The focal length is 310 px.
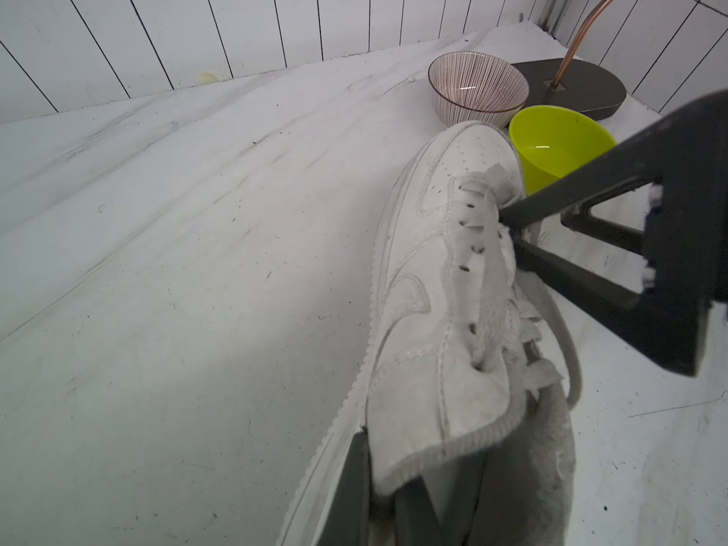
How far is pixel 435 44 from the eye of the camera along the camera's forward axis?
0.479 metres

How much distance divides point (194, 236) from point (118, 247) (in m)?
0.061

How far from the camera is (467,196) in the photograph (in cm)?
13.5

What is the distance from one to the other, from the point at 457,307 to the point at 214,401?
0.196 m

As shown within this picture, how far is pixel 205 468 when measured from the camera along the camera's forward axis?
0.197 m

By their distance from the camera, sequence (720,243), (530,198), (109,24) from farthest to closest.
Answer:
(109,24), (530,198), (720,243)

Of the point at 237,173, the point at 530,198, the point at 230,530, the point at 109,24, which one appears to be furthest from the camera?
the point at 109,24

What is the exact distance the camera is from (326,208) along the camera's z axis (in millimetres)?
304

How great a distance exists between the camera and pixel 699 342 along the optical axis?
0.230ft

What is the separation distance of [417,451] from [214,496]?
7.26 inches

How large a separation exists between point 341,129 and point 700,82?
528mm

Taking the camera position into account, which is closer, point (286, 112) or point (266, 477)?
point (266, 477)

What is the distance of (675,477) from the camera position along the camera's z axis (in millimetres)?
203

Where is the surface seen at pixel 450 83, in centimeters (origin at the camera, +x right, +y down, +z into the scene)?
(10.7, -21.7, 37.3)

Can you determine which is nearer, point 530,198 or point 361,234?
point 530,198

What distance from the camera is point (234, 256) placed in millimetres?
273

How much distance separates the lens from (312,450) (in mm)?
204

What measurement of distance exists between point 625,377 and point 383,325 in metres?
0.244

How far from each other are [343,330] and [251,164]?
0.659 feet

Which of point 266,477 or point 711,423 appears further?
point 711,423

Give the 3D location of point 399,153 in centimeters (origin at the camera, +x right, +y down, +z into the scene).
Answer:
(4.2, -12.8, 34.9)

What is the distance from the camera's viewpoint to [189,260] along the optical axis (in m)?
0.269

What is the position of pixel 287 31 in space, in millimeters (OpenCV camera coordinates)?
(-106, -315, 430)
